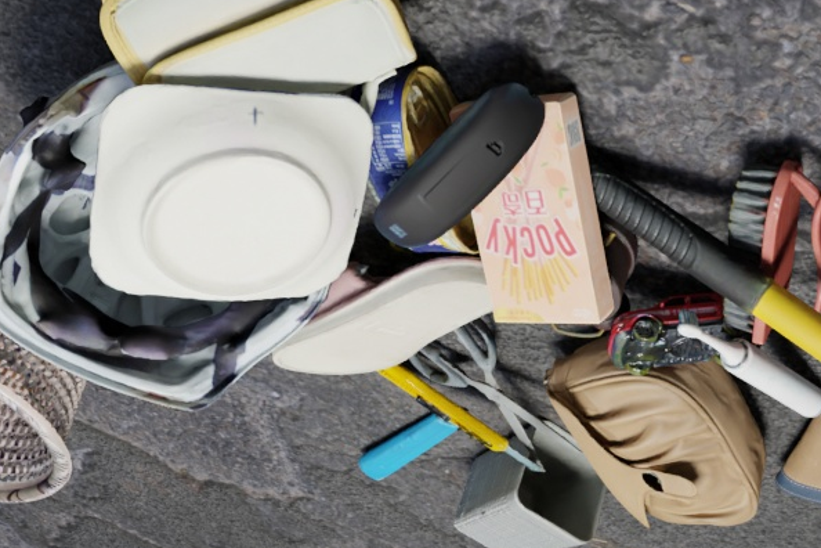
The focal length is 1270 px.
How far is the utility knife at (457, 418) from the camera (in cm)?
109.5
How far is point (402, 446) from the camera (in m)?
1.188
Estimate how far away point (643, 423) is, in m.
0.985
